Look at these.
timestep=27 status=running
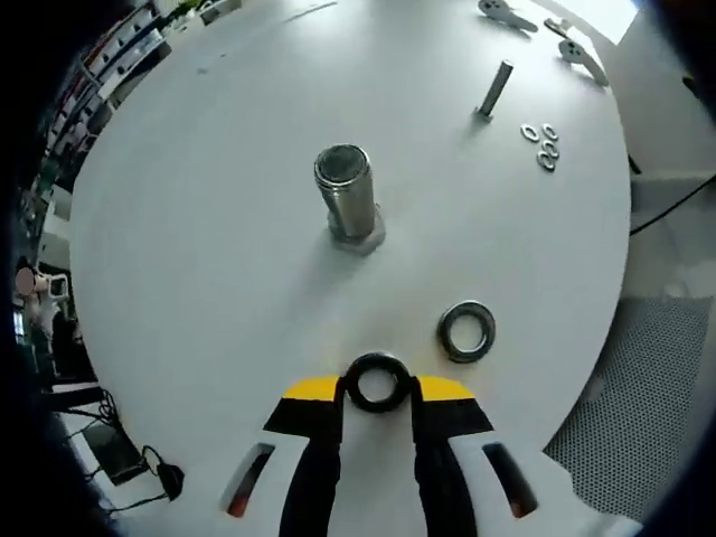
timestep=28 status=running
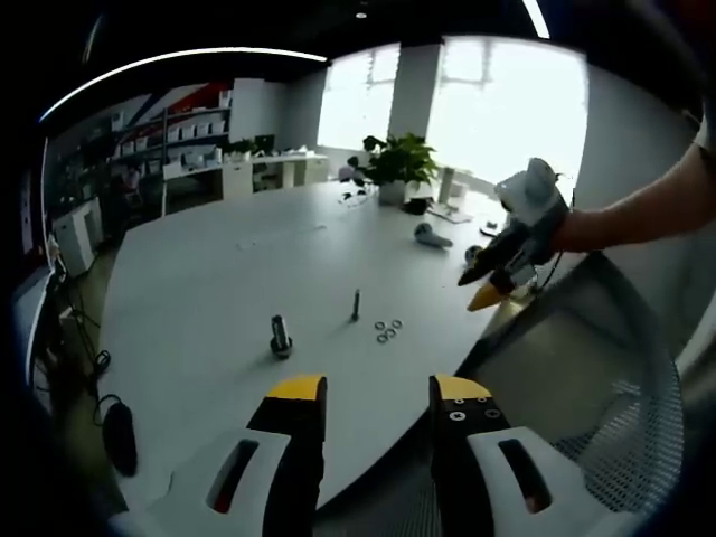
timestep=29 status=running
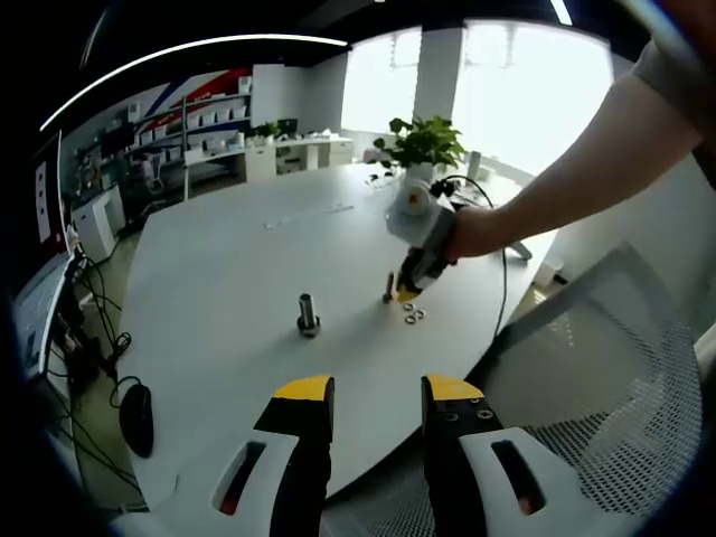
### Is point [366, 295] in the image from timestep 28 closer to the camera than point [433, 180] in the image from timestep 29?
Yes

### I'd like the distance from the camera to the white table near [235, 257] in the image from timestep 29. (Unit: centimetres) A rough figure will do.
48

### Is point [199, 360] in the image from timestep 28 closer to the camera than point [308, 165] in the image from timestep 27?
No

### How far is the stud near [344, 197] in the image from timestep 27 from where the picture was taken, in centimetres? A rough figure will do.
8

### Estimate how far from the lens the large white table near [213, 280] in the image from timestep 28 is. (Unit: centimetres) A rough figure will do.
44

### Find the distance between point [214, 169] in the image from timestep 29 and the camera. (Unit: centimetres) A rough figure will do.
392

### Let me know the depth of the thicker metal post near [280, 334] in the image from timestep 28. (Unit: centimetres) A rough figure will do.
30

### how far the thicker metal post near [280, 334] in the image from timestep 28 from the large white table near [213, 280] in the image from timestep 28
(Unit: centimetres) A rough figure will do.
28

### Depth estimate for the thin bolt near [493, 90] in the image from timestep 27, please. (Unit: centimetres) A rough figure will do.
12

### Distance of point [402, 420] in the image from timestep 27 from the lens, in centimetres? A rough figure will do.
12

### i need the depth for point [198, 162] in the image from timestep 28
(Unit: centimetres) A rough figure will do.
222

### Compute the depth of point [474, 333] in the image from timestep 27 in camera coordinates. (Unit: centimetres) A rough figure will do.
13

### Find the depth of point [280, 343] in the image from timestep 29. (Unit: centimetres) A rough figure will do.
32

